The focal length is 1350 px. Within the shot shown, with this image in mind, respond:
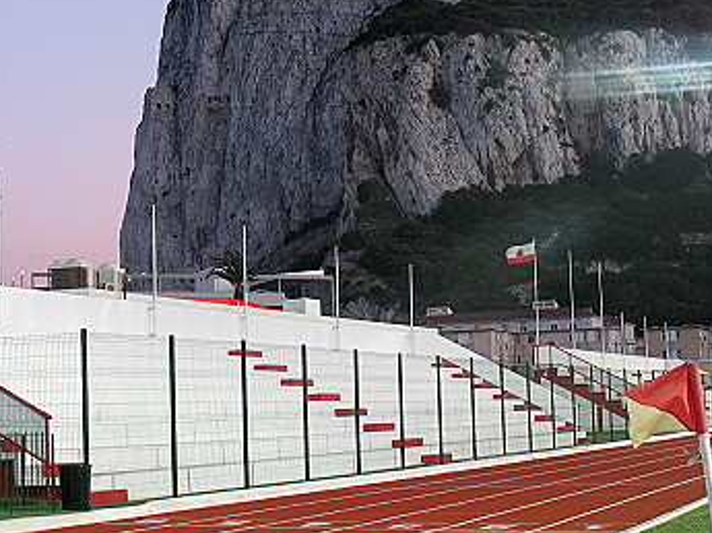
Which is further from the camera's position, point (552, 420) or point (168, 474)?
point (552, 420)

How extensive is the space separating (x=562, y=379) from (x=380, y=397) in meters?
14.5

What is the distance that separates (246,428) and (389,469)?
6517 mm

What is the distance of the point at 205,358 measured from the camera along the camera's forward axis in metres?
28.8

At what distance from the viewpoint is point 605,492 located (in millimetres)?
22667

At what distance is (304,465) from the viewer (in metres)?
25.9

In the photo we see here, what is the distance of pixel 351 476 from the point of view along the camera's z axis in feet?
89.7

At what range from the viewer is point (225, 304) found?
39.6 m

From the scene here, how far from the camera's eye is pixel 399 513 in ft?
65.0

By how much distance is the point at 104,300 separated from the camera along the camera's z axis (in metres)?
31.0

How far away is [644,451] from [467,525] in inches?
817

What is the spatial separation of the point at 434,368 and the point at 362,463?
10.1 metres

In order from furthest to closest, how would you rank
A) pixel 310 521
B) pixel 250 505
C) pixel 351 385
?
pixel 351 385, pixel 250 505, pixel 310 521

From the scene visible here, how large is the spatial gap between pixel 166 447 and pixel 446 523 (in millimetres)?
6875

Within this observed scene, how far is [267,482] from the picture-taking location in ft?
82.2

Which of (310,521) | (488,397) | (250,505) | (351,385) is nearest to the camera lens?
(310,521)

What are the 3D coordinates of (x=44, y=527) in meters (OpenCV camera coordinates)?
(-4.20, 3.52, 18.21)

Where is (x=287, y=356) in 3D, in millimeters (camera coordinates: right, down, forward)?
(-1697, 2239, 33644)

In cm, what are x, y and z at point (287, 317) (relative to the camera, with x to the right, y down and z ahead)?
(-202, 150, 4001)

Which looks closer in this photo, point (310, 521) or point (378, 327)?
point (310, 521)

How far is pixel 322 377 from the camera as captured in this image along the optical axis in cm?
3256

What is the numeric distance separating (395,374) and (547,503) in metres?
14.7

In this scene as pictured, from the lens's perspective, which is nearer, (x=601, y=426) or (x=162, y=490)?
(x=162, y=490)
